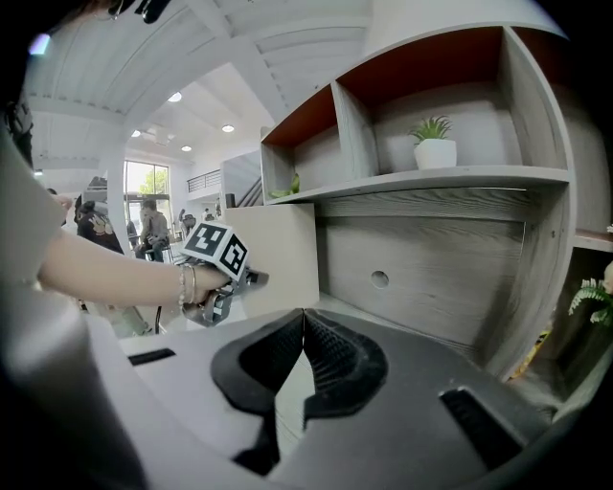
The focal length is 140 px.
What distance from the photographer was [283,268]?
38.9cm

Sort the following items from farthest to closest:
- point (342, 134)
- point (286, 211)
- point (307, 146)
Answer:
point (307, 146), point (286, 211), point (342, 134)

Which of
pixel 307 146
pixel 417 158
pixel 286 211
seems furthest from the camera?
pixel 307 146

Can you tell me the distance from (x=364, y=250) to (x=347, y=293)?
0.158m

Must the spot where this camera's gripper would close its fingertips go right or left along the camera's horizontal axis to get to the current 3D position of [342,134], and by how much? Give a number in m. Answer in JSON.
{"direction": "right", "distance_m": 0.067}

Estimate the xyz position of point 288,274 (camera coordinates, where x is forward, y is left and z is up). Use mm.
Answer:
(401, 49, -98)

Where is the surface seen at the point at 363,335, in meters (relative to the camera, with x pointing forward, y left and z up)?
(0.067, -0.031, -0.052)

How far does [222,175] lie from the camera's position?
2739mm

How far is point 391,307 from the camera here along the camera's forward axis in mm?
322

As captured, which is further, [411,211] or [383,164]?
[383,164]

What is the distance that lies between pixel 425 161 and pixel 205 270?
358 millimetres

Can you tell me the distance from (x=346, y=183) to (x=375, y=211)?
0.130m

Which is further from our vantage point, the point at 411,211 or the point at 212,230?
the point at 411,211

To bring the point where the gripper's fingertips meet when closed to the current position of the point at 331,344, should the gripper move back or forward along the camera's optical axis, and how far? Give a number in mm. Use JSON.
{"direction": "back", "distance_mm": 33}

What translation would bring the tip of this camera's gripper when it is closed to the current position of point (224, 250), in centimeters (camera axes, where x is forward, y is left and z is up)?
(8.5, 11.1, 3.8)

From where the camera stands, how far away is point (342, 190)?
0.245m

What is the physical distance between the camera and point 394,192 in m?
0.261

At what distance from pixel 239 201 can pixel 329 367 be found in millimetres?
3748

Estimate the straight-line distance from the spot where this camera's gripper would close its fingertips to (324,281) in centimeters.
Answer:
40.7

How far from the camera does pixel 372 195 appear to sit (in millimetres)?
299

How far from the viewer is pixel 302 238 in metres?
0.418

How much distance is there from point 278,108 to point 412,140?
8.219 feet

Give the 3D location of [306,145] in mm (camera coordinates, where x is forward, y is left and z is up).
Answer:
(435, -3, 315)

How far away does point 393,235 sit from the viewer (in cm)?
29.5

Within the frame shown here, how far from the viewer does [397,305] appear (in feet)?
1.007

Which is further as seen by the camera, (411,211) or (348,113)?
(411,211)

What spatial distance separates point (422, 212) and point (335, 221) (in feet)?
0.744
